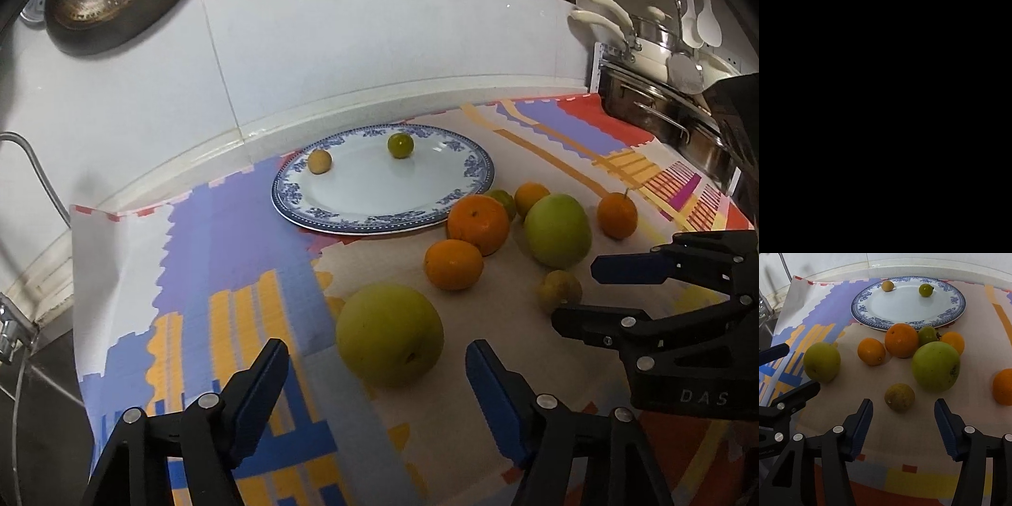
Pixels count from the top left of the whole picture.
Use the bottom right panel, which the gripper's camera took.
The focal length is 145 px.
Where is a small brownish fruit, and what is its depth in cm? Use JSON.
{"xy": [900, 397], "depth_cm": 12.5}
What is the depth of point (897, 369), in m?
0.171
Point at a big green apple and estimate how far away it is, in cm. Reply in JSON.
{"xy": [935, 366], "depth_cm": 12.1}
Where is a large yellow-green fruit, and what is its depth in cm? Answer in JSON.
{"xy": [822, 361], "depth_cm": 14.0}
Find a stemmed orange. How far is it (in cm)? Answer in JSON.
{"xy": [1008, 386], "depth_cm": 11.4}
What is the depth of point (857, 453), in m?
0.068
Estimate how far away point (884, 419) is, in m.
0.136
